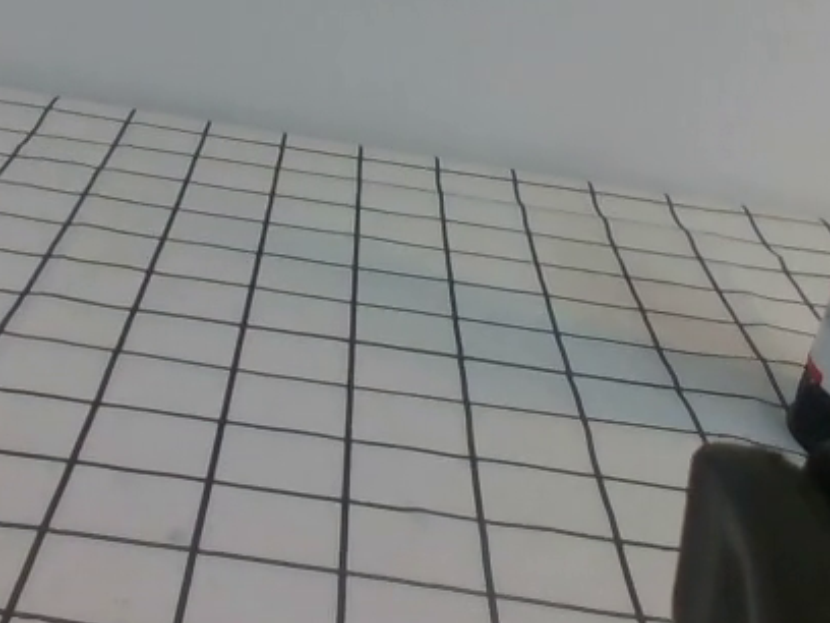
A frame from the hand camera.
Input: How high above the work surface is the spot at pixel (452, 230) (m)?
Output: It's 0.000 m up.
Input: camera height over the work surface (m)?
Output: The camera is at 0.261 m.
